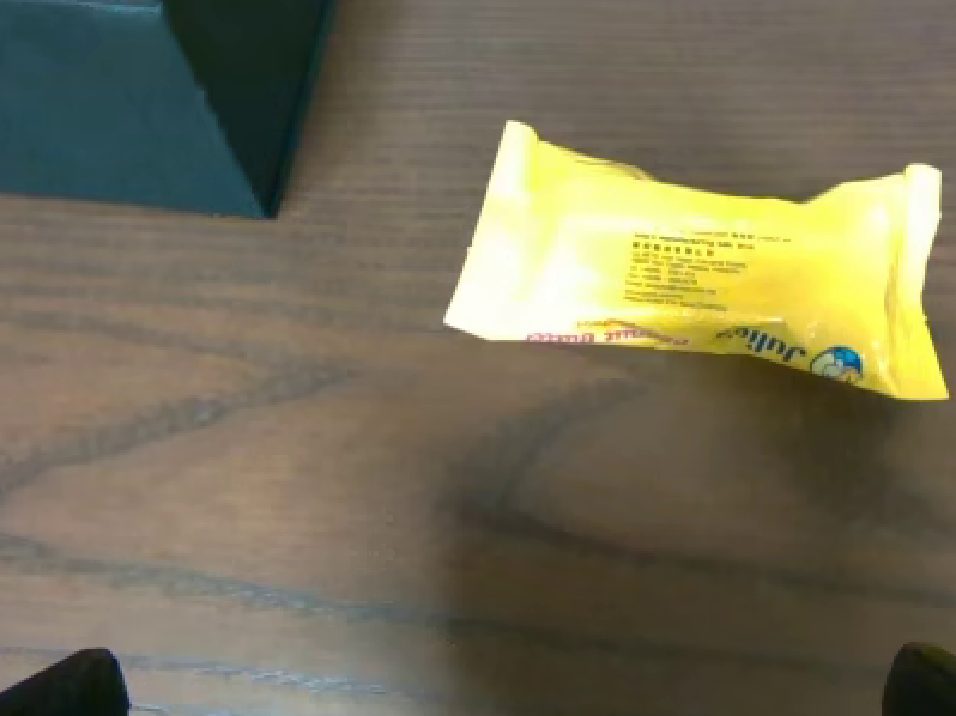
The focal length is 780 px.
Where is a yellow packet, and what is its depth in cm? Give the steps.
Location: (621, 259)
Endpoints: (474, 235), (924, 283)
Size in the image = sqrt((924 - 474)^2 + (283 - 235)^2) = 453 px
True size ≈ 12.0 cm
Depth = focal length * true size / size in the image = 780 * 12.0 / 453 = 20.7 cm
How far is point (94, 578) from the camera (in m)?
0.200
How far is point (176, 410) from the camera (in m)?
0.215
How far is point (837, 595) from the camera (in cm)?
19.5
